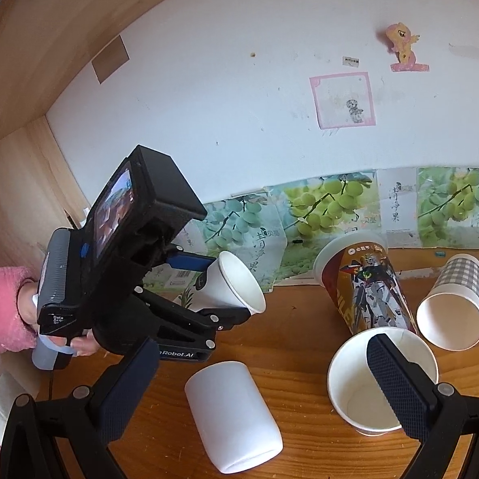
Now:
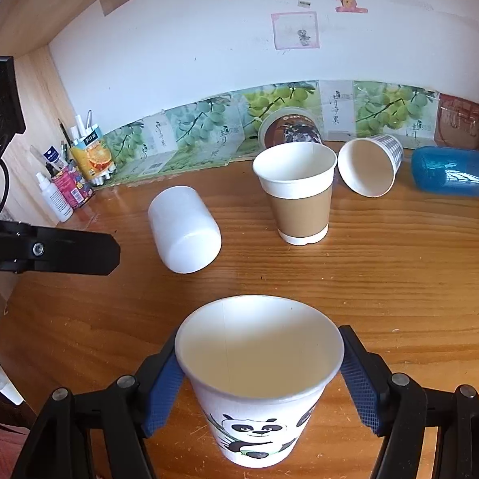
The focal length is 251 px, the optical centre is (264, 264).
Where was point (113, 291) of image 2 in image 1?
[154, 460]
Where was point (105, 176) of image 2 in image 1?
hidden
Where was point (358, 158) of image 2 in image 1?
[440, 312]
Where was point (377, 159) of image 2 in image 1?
[464, 313]
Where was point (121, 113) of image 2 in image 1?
hidden
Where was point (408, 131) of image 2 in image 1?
[474, 221]
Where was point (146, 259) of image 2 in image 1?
[188, 431]
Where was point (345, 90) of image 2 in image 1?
[407, 180]
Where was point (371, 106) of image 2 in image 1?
[436, 198]
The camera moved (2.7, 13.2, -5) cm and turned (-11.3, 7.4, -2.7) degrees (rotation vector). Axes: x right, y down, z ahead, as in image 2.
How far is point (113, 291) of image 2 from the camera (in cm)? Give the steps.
Same point in image 1: (154, 460)
Lens distortion: too large to triangulate
Depth ≈ 25.5 cm
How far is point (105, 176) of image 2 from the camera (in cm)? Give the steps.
Same point in image 1: hidden, so can't triangulate
Depth ≈ 47.0 cm
